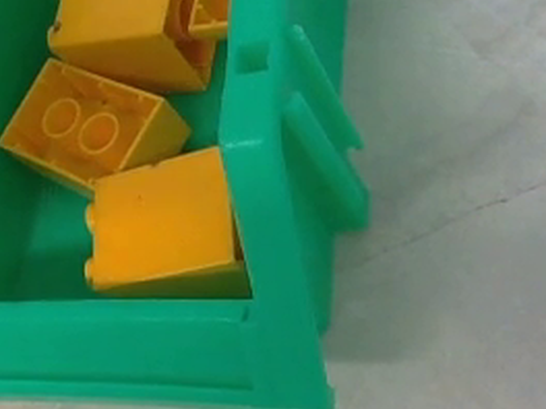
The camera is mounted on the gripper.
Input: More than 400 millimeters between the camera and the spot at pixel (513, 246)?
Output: No
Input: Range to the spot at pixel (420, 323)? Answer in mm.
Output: 202 millimeters
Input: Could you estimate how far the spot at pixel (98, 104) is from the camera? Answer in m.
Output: 0.24 meters
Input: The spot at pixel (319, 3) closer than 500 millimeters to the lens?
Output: Yes
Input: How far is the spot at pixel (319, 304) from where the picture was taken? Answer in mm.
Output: 202 millimeters
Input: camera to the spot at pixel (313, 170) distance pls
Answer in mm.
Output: 175 millimeters
